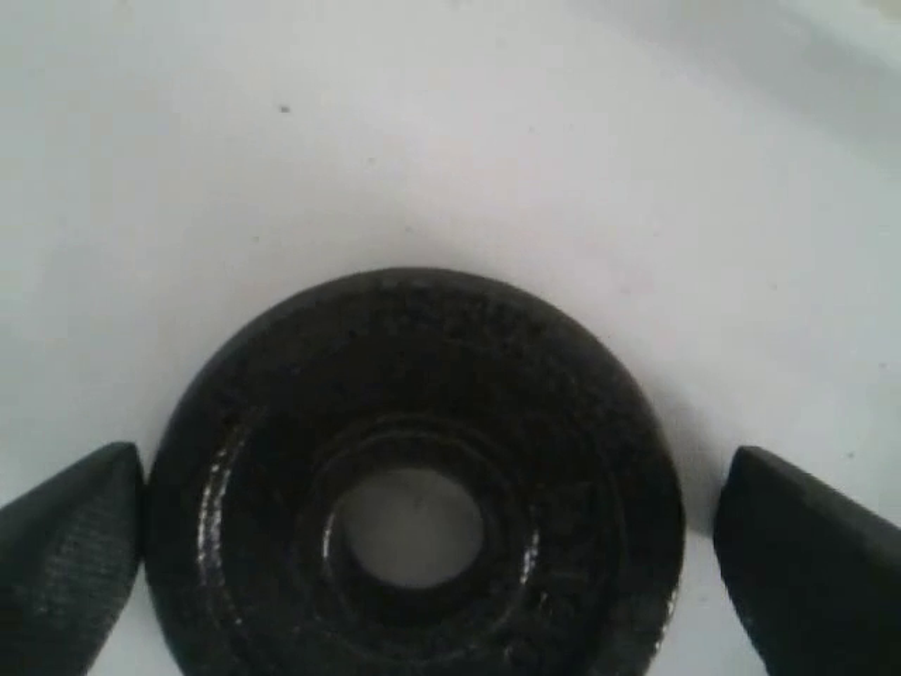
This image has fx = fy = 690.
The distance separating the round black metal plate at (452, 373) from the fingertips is 2.2 centimetres.
